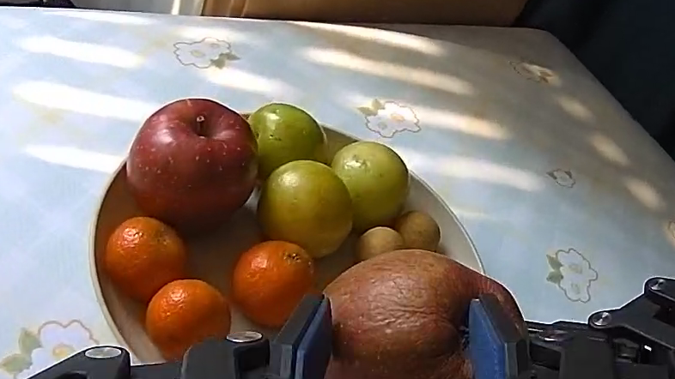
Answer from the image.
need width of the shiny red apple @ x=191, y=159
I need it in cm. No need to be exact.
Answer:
6 centimetres
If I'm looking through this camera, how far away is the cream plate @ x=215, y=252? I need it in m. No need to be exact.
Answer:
0.30 metres
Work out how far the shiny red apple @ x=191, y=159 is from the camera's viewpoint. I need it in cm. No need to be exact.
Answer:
27 centimetres
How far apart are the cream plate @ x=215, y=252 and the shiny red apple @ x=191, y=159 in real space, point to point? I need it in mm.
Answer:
57 millimetres
